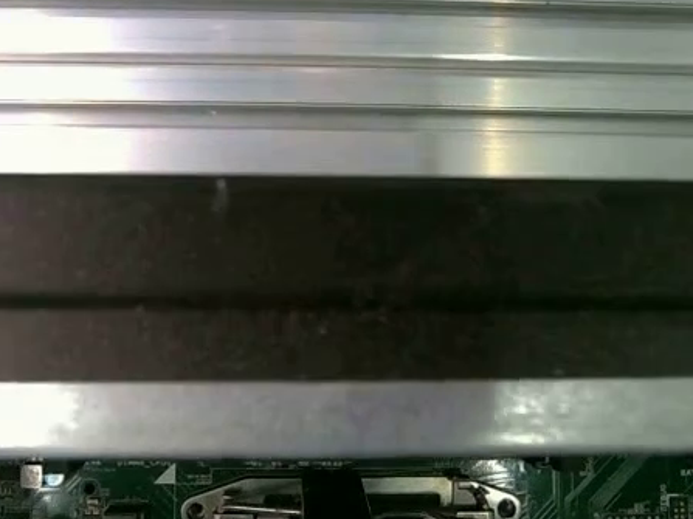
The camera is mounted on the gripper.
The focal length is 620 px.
Is pixel [165, 70] less than 490 mm away from where the picture was taken? Return a boolean. True
Is pixel [131, 30] more than 100 mm from where the picture was taken? Return a boolean. True
hey which is further back, pixel [465, 295] or pixel [492, 110]
Use a full sentence. Comparing pixel [492, 110] and pixel [465, 295], the more distant object is pixel [492, 110].
Taking 400 mm as the threshold, is pixel [603, 10] beyond it from the camera? Return a boolean. False
what depth is pixel [689, 464] at
(Unit: mm) Use a full sentence. The depth of pixel [689, 464] is 199 mm.
